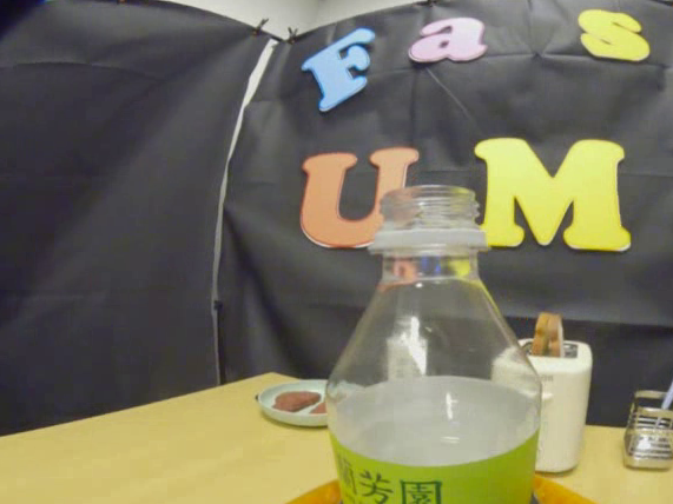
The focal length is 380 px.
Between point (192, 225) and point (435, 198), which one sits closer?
point (435, 198)

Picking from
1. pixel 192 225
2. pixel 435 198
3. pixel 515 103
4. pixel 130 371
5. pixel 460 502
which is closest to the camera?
pixel 460 502

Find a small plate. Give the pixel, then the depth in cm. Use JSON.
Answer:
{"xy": [295, 402], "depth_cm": 62.6}

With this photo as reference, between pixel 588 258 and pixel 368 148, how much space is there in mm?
606

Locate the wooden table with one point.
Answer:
(125, 483)

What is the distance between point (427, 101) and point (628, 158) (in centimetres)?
50.4

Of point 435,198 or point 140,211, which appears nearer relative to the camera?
point 435,198

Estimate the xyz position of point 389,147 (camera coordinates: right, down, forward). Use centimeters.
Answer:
(11.5, -29.9, 90.8)

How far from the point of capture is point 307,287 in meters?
0.932

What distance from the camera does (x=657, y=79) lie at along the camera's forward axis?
0.548 meters

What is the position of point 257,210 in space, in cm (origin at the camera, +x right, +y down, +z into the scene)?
(-23.4, -14.5, 109.2)

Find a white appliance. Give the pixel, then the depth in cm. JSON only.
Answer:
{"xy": [561, 400], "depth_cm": 34.4}

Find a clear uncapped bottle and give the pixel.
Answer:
(431,448)

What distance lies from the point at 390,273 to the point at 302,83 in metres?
1.273

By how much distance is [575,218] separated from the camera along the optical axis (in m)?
0.623

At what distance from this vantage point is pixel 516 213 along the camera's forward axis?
0.696 metres

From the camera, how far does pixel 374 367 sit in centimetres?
9.2

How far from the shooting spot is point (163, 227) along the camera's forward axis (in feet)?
3.455

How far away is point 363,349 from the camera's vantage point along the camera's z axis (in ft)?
0.322

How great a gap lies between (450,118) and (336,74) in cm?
47.7

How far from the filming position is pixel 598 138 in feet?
2.041
